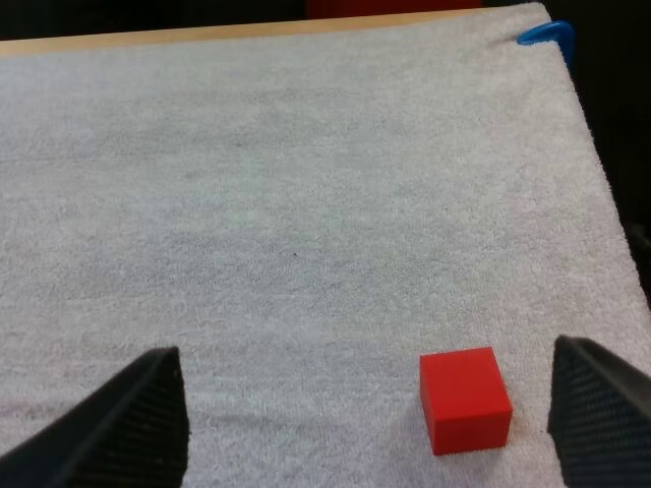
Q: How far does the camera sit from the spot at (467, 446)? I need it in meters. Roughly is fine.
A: About 0.33 meters.
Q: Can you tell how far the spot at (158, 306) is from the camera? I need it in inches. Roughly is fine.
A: The spot at (158, 306) sits about 17 inches away.
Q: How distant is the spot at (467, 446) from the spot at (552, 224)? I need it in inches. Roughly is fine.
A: About 7 inches, straight-line.
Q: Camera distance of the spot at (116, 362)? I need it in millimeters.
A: Its depth is about 395 millimeters.
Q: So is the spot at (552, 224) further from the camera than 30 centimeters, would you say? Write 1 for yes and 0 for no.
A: 1
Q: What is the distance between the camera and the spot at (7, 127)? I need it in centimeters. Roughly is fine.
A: About 60 centimeters.
